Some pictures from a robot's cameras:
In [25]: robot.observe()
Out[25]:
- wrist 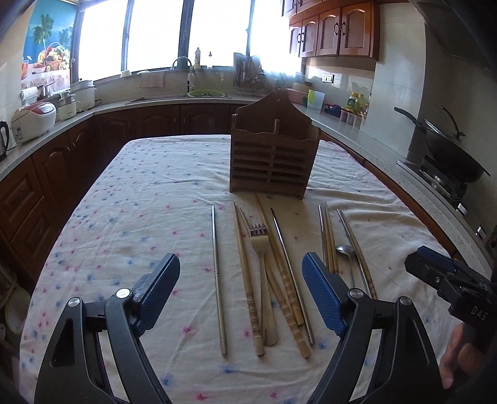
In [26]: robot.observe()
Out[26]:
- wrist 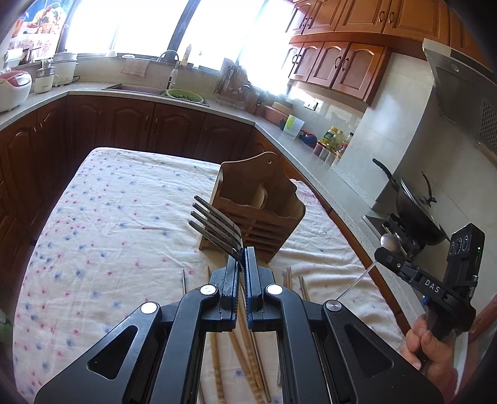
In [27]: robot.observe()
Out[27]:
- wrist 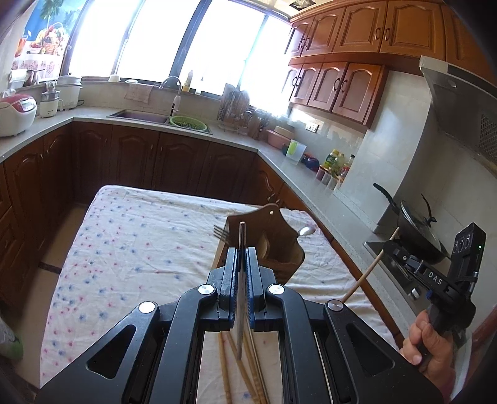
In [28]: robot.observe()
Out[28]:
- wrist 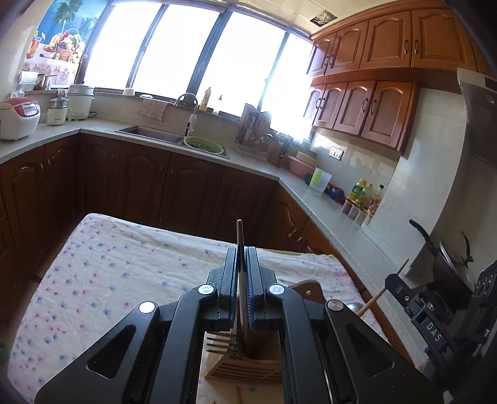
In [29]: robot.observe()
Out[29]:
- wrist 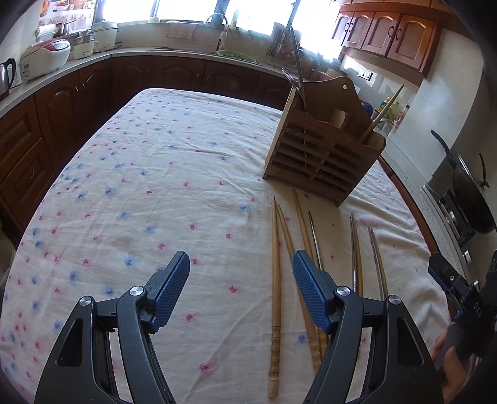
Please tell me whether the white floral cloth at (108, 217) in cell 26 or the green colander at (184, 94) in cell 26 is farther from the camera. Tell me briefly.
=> The green colander is further.
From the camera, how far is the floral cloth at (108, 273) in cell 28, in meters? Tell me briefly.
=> I'd estimate 0.279m.
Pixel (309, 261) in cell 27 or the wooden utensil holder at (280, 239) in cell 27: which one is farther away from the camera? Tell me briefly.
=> Probably pixel (309, 261) in cell 27.
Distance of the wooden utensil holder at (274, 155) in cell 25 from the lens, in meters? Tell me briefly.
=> Roughly 0.305m.
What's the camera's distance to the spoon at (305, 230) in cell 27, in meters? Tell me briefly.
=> Depth: 0.353m.
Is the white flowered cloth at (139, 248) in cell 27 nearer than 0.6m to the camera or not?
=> Yes
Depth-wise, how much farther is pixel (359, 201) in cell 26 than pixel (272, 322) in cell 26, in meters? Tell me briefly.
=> Depth difference is 0.695m.
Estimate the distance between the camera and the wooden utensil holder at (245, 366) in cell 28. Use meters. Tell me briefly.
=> The depth is 0.147m.
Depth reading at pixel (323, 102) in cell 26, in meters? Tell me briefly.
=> Roughly 1.392m.
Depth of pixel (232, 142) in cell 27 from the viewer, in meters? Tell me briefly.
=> 1.315m or so.
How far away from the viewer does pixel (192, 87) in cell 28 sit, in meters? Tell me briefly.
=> The camera is 1.522m from pixel (192, 87) in cell 28.
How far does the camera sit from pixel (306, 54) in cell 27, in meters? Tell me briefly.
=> 1.135m, roughly.
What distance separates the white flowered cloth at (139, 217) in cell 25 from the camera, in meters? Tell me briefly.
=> Looks like 0.270m.
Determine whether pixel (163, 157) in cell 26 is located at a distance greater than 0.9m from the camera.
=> No
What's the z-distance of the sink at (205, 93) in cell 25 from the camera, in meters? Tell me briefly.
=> It's roughly 1.360m from the lens.
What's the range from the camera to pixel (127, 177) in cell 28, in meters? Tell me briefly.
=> Approximately 1.094m.
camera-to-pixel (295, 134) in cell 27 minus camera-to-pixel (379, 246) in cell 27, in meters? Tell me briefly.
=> 1.242m.
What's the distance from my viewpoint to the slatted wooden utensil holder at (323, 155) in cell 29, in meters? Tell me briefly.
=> I'd say 0.236m.
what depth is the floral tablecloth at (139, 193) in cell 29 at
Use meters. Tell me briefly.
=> About 0.203m from the camera.
